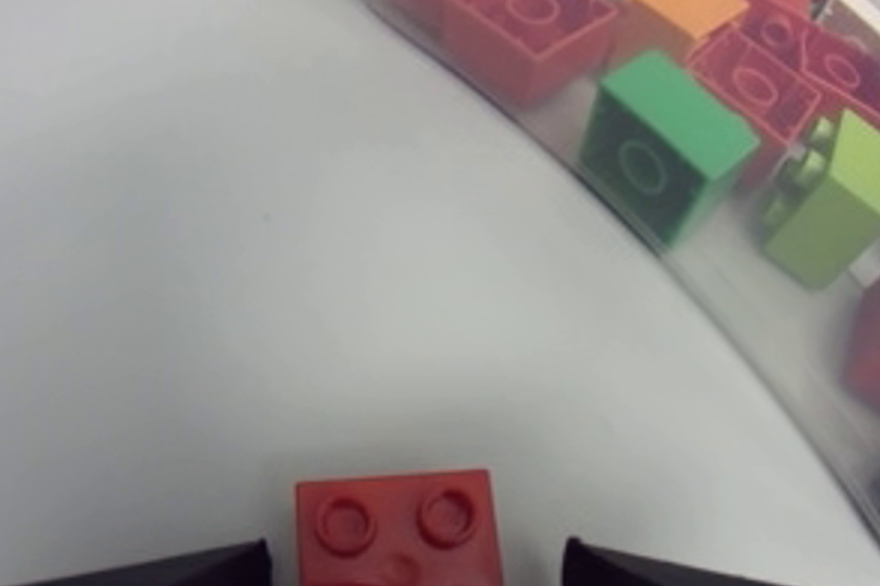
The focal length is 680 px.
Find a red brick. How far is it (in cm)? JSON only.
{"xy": [402, 575], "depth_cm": 10.1}
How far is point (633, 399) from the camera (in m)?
0.137
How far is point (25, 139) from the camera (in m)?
0.152
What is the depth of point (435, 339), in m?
0.138
